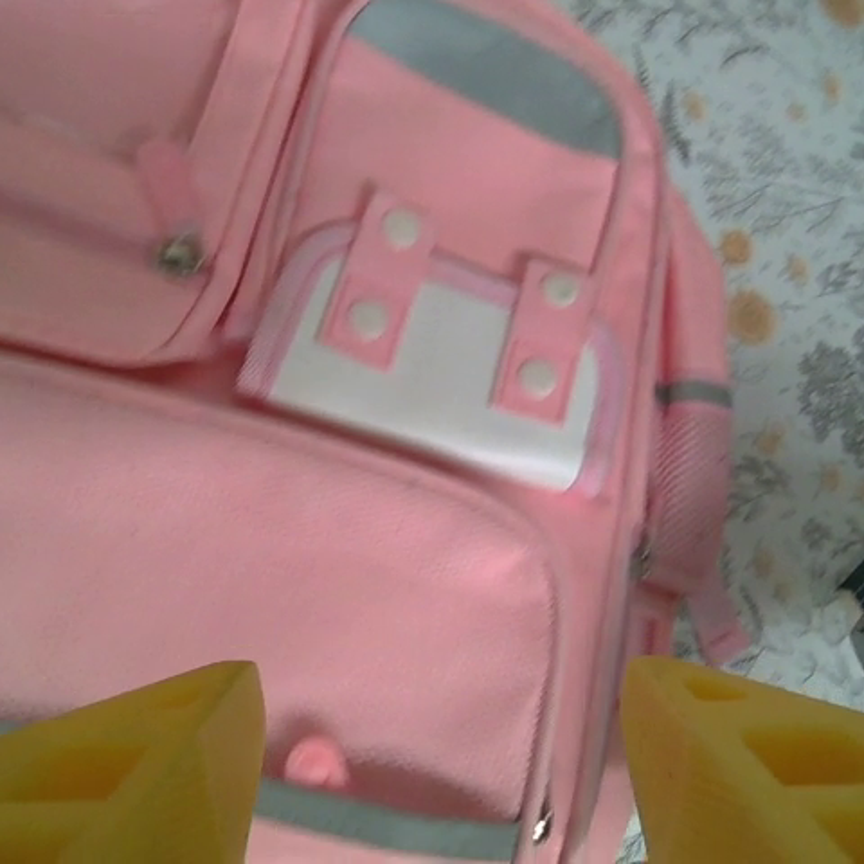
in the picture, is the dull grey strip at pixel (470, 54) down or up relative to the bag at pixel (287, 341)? Up.
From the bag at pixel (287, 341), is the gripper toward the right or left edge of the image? Right.
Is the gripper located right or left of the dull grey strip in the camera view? Left.
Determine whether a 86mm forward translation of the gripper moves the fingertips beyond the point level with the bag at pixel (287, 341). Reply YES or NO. NO.
